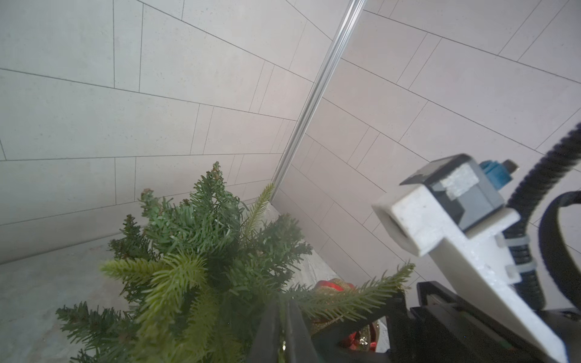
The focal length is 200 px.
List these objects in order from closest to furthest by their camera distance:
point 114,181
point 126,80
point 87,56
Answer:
point 87,56
point 126,80
point 114,181

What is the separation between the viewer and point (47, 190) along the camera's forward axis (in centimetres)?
36.7

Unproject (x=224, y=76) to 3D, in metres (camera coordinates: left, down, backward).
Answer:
(0.133, -0.240, -0.461)

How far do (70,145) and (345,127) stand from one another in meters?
0.672

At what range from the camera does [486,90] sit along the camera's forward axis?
46.6 cm

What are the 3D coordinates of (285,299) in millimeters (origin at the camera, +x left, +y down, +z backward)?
(-1, 62, -122)

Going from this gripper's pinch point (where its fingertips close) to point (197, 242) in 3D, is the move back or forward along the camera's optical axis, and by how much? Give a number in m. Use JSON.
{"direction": "forward", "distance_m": 0.056}

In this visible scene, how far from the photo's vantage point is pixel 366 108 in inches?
24.72

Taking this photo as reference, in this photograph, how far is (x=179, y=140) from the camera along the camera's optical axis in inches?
18.88

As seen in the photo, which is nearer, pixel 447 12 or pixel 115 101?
pixel 115 101

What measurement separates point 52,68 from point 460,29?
2.587 feet

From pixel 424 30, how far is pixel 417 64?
2.84 inches

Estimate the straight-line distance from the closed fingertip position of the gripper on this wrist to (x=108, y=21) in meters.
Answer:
0.429

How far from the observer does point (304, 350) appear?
0.063 m

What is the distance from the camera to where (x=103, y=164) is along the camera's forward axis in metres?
0.403

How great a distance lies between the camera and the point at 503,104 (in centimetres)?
45.5

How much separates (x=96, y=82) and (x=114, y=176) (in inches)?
7.10

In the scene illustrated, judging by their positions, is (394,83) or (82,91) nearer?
(82,91)

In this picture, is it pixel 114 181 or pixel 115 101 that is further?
pixel 114 181

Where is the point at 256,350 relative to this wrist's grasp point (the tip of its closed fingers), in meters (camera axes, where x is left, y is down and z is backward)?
(0.009, -0.003, 0.031)

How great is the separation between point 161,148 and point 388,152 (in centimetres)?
61.0

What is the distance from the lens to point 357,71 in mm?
626

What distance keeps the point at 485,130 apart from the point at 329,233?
1.684 ft

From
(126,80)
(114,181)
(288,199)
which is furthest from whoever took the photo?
(288,199)

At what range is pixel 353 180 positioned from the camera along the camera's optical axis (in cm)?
68.9

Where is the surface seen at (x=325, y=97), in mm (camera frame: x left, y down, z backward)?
(-145, -297, -703)

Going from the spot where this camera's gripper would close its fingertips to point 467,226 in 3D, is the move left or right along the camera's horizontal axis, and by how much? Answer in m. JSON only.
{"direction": "right", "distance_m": 0.095}
